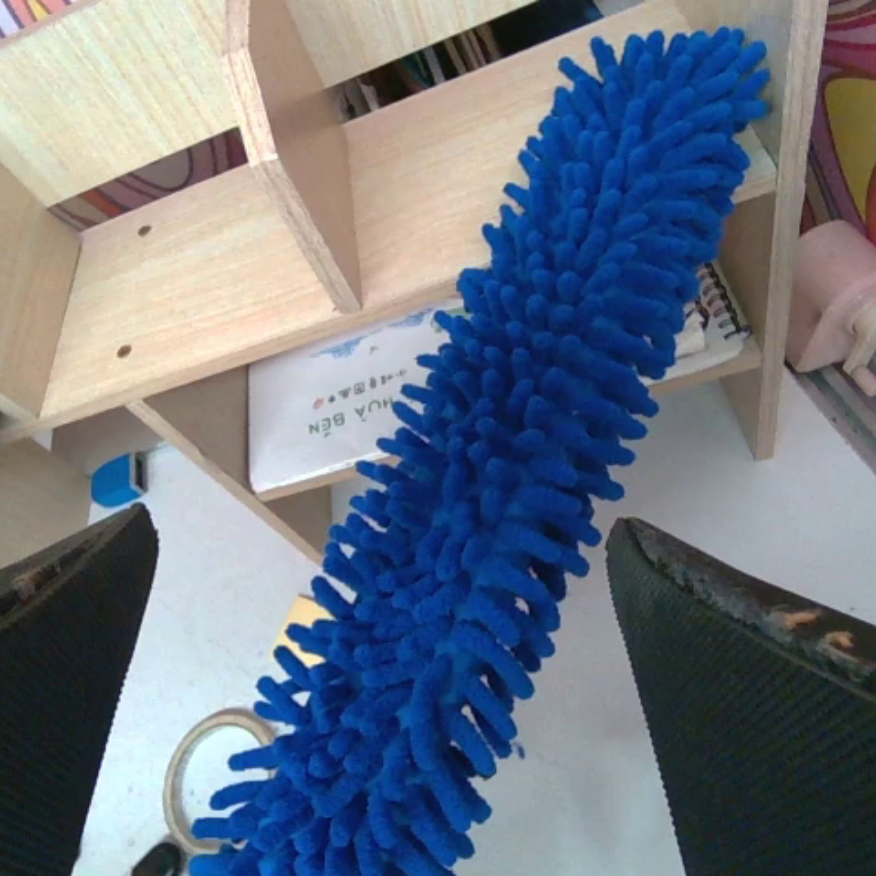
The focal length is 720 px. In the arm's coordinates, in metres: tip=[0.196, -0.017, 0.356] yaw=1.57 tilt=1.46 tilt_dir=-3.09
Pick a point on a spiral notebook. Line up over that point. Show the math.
Spiral notebook: at (323, 396)
Spot straight below the gripper: (502, 666)
Gap right in the picture: about -0.127 m
Gap up in the picture: about 0.212 m
Picture right, in the arm's axes = (cos(yaw), sin(yaw)) = (cos(1.57), sin(1.57)) = (0.001, 1.000)
Picture up, in the arm's axes = (-sin(yaw), cos(yaw)) = (-1.000, 0.001)
Move = gap right * picture right + gap up * picture up = -0.127 * (0.001, 1.000) + 0.212 * (-1.000, 0.001) = (-0.212, -0.127) m
Target = tip + move = (0.196, -0.017) + (-0.212, -0.127) = (-0.016, -0.144) m
Distance to move = sqrt((-0.212)^2 + (-0.127)^2) = 0.247 m
Lined up before moving (within 0.02 m)? 0.247 >= 0.02, so no
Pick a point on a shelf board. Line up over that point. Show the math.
Shelf board: at (749, 356)
Spot straight below the gripper: (502, 666)
Gap right in the picture: about 0.121 m
Gap up in the picture: about 0.187 m
Picture right, in the arm's axes = (cos(yaw), sin(yaw)) = (cos(1.57), sin(1.57)) = (0.001, 1.000)
Picture up, in the arm's axes = (-sin(yaw), cos(yaw)) = (-1.000, 0.001)
Move = gap right * picture right + gap up * picture up = 0.121 * (0.001, 1.000) + 0.187 * (-1.000, 0.001) = (-0.187, 0.121) m
Target = tip + move = (0.196, -0.017) + (-0.187, 0.121) = (0.009, 0.104) m
Distance to move = sqrt((-0.187)^2 + 0.121^2) = 0.223 m
Lined up before moving (within 0.02 m)? 0.223 >= 0.02, so no
